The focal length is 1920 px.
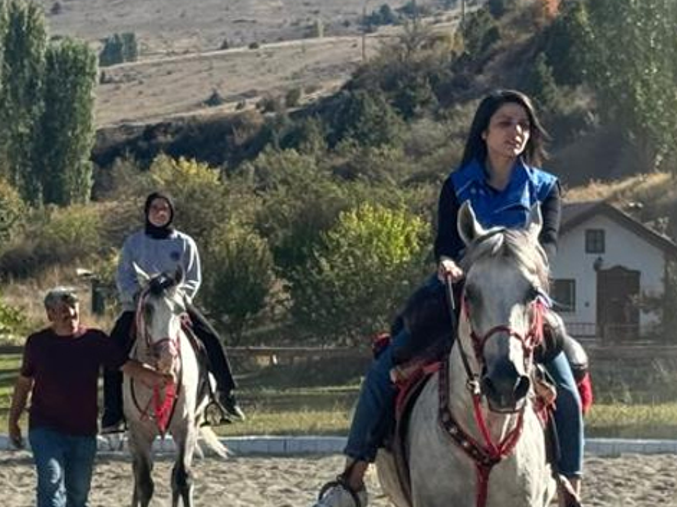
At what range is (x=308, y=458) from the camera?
20.0 metres

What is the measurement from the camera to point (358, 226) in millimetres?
43864

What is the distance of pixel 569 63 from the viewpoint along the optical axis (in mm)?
79860

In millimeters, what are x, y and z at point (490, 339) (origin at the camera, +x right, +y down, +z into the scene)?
(509, 288, 6415)

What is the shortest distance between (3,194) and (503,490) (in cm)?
6944

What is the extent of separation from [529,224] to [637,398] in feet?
74.1

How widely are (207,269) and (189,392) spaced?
34852 mm

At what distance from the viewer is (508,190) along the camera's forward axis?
25.2 ft

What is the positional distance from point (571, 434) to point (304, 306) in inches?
1438

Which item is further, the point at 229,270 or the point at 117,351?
the point at 229,270

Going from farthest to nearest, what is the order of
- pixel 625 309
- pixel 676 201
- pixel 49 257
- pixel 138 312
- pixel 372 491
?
pixel 49 257, pixel 676 201, pixel 625 309, pixel 372 491, pixel 138 312

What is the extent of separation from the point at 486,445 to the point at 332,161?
70.8 m

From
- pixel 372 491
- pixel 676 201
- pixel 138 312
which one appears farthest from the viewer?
pixel 676 201

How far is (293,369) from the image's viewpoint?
133ft

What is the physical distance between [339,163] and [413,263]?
109ft

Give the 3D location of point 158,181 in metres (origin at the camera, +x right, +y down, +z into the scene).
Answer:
(-6.44, -2.57, 68.85)

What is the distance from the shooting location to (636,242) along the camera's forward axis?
155 ft

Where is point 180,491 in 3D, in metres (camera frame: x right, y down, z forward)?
(-1.09, 1.65, 13.19)

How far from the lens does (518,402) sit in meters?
6.30

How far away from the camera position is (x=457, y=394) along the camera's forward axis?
23.1 feet

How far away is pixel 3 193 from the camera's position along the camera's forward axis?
7526cm

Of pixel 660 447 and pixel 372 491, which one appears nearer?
pixel 372 491

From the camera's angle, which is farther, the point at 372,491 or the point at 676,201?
the point at 676,201
